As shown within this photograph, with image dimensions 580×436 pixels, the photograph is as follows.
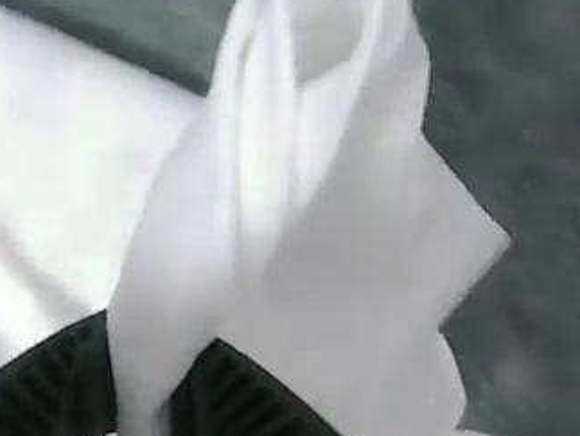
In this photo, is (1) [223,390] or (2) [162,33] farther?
(2) [162,33]

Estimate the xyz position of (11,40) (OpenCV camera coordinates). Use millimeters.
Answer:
(-64, -41, 179)

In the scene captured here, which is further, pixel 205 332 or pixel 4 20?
pixel 4 20

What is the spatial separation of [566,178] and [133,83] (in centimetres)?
10.8

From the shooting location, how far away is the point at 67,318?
0.649 feet

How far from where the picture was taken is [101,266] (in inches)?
7.69

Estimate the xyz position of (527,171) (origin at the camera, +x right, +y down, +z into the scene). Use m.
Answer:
(0.057, -0.011, 0.206)

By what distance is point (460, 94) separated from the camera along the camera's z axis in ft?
0.653

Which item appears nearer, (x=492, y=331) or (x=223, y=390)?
(x=223, y=390)

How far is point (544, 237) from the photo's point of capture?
0.694ft

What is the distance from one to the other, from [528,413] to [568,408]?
11 millimetres

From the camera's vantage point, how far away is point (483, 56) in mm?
197

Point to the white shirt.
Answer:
[322, 131]

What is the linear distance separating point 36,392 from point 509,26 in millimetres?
141

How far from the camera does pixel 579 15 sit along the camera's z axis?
198 mm

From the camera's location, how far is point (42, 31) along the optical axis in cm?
18.0

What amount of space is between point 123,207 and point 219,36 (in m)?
0.047

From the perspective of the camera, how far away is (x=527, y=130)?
8.02 inches
